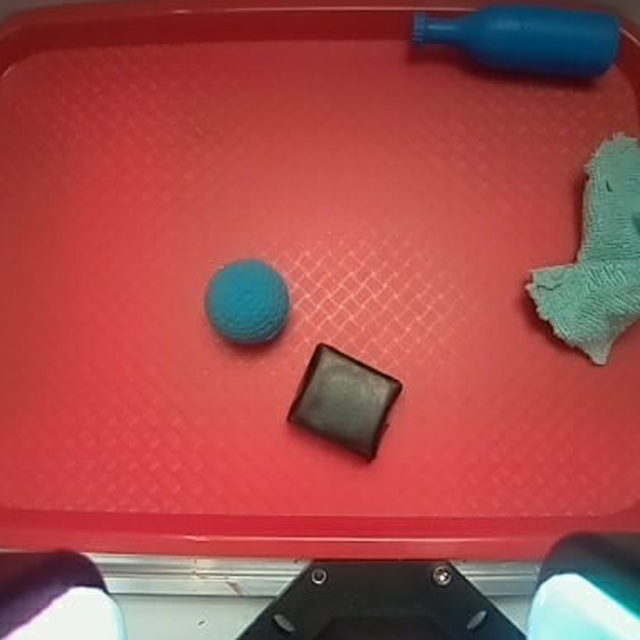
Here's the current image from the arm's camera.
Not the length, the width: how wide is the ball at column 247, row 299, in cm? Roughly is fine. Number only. 4
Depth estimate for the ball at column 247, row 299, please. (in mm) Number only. 264
